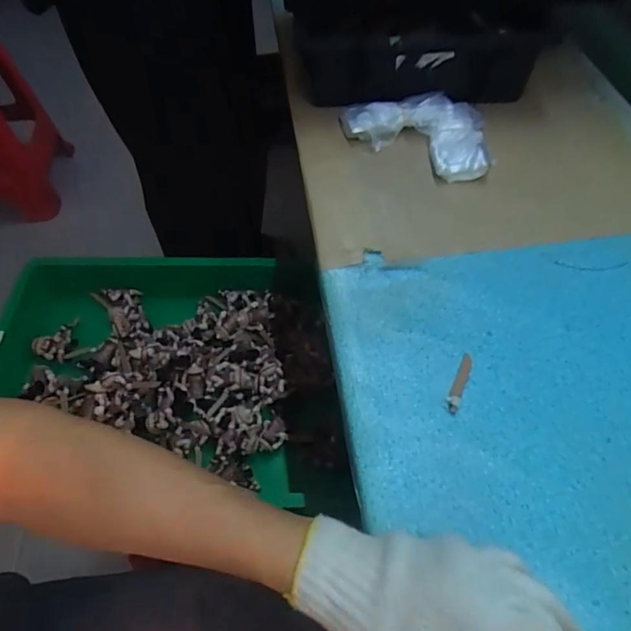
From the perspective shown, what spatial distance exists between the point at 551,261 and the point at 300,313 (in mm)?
358

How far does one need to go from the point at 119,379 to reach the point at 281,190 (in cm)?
78.6

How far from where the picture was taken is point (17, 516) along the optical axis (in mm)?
304

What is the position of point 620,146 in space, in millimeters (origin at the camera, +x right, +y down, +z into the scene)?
(381, -211, 597)

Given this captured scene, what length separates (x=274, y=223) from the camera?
136.5 centimetres

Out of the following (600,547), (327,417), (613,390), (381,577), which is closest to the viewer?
(381,577)

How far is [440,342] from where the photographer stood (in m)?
0.43

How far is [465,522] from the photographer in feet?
1.14

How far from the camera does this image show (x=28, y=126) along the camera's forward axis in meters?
1.55

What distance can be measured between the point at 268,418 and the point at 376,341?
0.898 feet

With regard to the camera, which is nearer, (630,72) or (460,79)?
(460,79)

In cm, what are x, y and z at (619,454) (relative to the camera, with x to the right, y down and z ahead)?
(23.7, 10.8, 37.3)

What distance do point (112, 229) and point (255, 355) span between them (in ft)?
4.55

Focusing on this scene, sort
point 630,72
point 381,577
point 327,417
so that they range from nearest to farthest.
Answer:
point 381,577 < point 327,417 < point 630,72

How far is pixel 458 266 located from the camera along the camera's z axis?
476mm

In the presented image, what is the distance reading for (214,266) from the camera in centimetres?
72.9

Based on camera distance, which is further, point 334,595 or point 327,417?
point 327,417

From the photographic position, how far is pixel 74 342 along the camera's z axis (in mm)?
714

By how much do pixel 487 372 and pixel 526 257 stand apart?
142 millimetres

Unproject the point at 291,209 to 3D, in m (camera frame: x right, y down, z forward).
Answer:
(-0.065, -0.294, 1.323)

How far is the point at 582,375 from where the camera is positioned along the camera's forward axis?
41.0 cm

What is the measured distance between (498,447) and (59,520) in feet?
1.04

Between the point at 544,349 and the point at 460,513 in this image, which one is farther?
the point at 544,349
